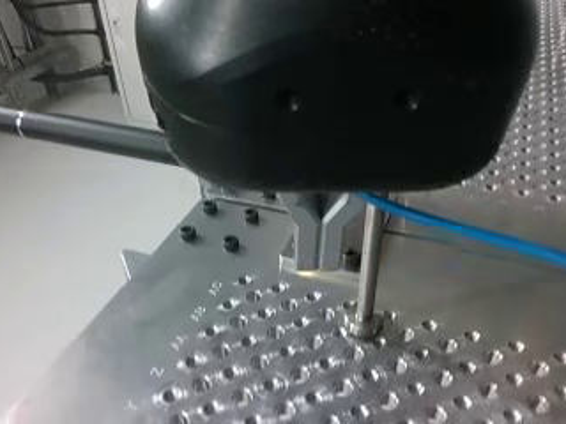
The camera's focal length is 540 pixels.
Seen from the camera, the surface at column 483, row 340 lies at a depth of 10.2 inches.
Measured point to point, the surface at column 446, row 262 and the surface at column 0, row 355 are 46.2 inches apart.
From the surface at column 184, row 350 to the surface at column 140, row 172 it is 61.2 inches.
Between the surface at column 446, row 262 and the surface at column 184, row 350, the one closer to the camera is the surface at column 184, row 350.
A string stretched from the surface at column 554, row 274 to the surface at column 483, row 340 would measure 2.7 inches.
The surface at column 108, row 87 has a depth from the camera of 87.0 inches.
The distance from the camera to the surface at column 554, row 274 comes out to 11.7 inches.
